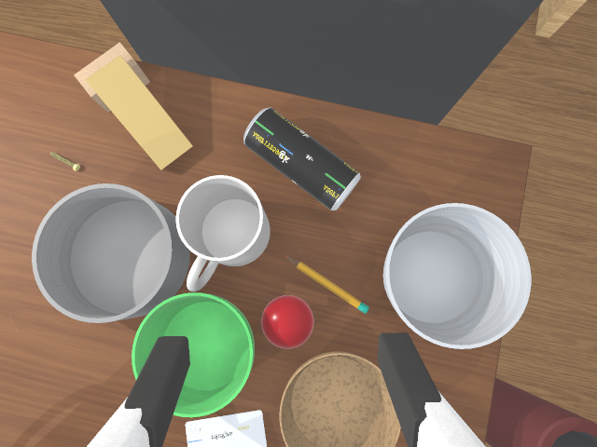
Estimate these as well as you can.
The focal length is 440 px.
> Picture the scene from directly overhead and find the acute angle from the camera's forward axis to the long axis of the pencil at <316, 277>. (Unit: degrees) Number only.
56
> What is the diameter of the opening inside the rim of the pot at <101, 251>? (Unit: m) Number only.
0.13
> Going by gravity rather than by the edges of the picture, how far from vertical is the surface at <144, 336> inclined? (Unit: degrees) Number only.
3
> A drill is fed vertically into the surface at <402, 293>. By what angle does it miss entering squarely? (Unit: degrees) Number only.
0
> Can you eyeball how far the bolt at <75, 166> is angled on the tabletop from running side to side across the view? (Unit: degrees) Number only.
29
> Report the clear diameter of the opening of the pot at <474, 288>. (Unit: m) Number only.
0.13
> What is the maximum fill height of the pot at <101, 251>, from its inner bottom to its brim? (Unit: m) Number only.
0.07
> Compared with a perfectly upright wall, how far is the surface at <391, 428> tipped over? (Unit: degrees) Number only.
7
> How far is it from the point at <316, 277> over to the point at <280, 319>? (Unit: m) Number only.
0.08
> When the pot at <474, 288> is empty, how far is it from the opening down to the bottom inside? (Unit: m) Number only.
0.09
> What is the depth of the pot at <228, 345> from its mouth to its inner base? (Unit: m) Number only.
0.06
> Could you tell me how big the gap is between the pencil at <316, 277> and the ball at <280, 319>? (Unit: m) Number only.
0.03
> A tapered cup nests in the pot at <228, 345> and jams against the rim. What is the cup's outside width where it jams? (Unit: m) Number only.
0.11
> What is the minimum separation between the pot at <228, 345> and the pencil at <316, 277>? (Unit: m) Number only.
0.08
